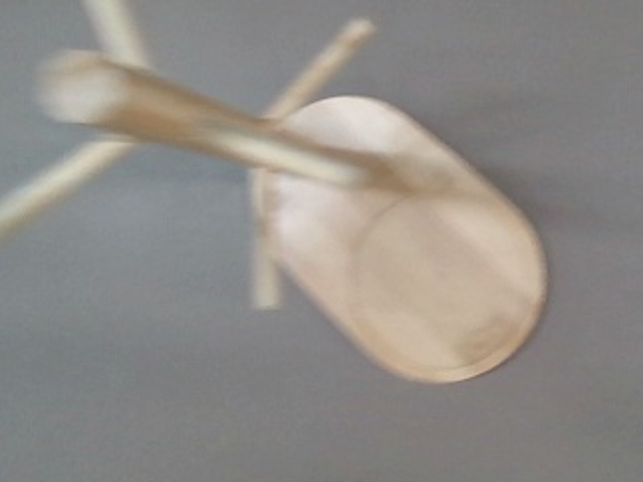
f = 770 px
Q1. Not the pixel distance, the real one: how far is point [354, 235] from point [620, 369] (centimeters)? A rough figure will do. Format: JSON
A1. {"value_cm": 20}

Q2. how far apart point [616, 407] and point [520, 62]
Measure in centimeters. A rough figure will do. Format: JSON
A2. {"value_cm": 24}

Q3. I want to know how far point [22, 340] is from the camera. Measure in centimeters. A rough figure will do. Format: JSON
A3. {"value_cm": 60}

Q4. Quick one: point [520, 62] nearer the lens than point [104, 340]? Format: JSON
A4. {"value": true}

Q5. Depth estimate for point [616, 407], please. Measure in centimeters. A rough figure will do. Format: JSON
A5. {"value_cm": 49}

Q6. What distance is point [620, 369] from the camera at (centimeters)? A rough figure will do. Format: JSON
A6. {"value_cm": 49}

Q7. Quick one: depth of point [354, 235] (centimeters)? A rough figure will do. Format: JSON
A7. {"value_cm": 53}

